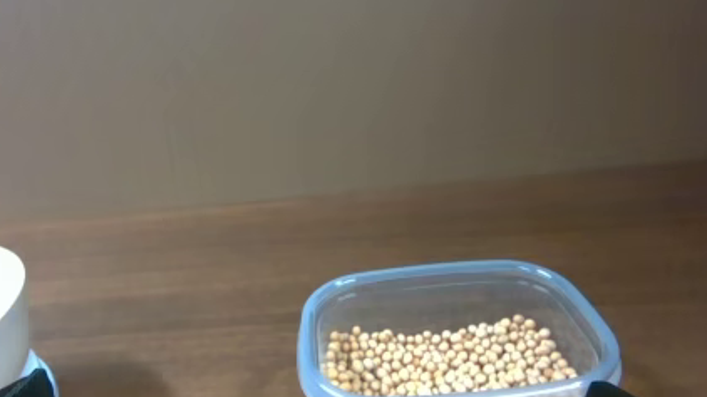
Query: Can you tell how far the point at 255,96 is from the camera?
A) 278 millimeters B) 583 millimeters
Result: B) 583 millimeters
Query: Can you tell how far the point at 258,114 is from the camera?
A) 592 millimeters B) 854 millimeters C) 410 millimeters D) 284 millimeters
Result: A) 592 millimeters
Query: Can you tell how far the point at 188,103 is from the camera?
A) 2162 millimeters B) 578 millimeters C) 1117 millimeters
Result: B) 578 millimeters
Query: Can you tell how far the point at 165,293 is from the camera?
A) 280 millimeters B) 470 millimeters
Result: B) 470 millimeters
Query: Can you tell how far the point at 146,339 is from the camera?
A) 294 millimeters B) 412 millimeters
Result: B) 412 millimeters
